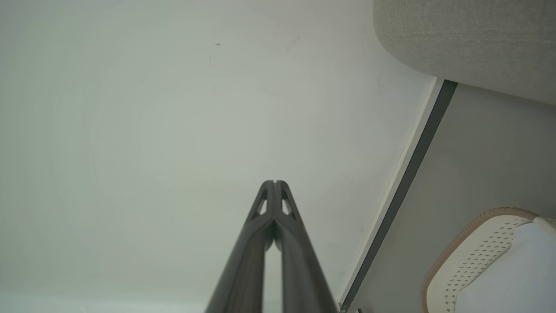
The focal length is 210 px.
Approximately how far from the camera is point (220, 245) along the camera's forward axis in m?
0.748

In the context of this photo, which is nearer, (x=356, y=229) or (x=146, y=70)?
(x=146, y=70)

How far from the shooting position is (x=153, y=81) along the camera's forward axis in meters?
0.484

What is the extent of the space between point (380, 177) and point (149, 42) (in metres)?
0.692

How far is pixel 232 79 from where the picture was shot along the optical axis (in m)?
0.492

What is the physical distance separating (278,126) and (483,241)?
1.533ft

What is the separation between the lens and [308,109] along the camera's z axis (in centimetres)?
53.3

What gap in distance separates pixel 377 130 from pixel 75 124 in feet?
2.579

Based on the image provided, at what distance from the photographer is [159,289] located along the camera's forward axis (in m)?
0.855

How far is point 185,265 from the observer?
79.5cm

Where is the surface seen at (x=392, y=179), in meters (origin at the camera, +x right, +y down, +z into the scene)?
(0.360, 0.018, 0.651)

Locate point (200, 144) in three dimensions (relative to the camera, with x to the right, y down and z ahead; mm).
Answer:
(-205, -80, 565)

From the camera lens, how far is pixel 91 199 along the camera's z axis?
24.68 inches

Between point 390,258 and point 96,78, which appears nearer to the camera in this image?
point 96,78

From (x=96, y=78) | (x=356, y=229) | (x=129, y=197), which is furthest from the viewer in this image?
(x=356, y=229)

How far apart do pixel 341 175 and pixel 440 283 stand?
0.340 meters

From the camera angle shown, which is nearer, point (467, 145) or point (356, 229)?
point (467, 145)

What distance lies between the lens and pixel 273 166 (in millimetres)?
606

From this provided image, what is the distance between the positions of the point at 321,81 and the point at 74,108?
1.990 feet

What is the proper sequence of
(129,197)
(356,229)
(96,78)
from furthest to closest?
(356,229), (129,197), (96,78)

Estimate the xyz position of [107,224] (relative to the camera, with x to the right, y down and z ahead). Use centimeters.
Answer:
(-55.6, 16.6, 67.7)

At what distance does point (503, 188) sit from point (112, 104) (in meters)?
0.898

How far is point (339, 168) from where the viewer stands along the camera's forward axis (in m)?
0.620
